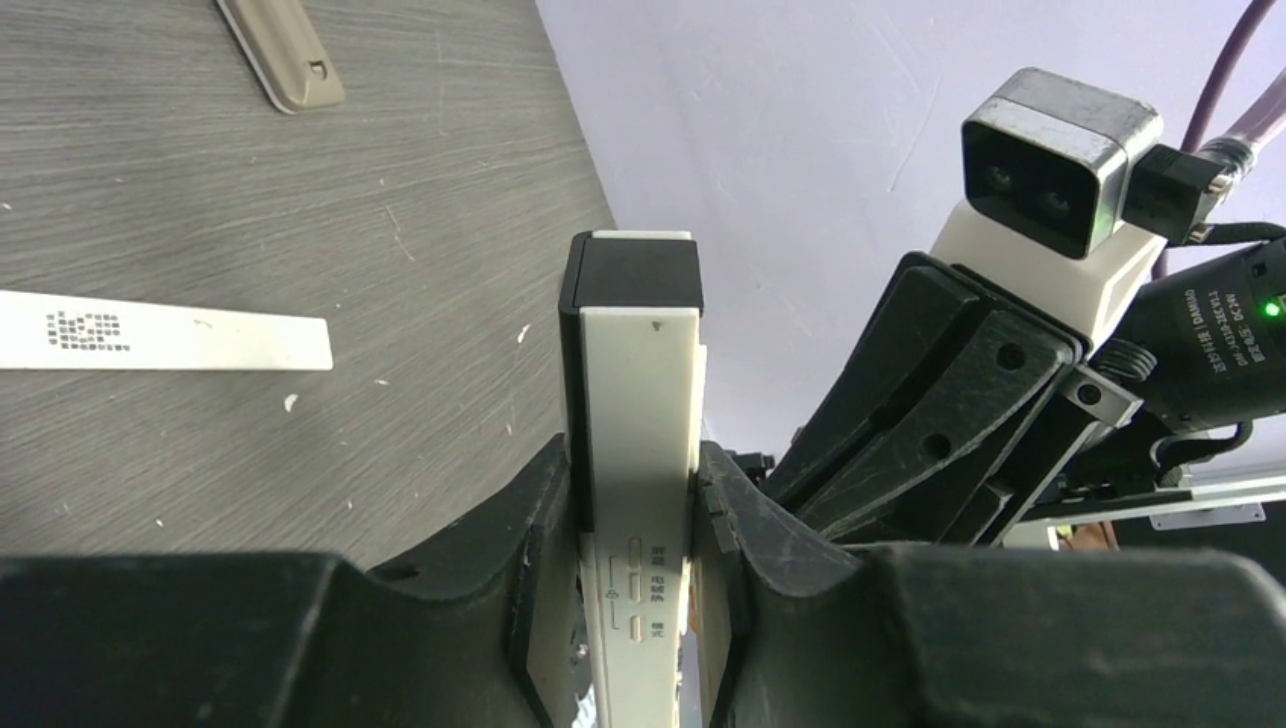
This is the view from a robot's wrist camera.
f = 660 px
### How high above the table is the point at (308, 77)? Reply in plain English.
Its height is 0.021 m.

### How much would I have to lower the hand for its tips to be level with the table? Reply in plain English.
I'd estimate 0.227 m.

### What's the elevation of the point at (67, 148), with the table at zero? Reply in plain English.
Its height is 0.000 m.

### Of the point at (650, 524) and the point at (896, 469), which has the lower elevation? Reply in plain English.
It's the point at (650, 524).

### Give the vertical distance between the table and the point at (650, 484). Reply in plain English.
It's 0.242 m up.

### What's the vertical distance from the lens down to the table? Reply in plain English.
It's 0.291 m up.

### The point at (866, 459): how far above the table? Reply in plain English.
It's 0.270 m up.

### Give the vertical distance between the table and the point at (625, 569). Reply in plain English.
Its height is 0.228 m.

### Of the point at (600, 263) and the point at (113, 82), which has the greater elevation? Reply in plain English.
It's the point at (600, 263).

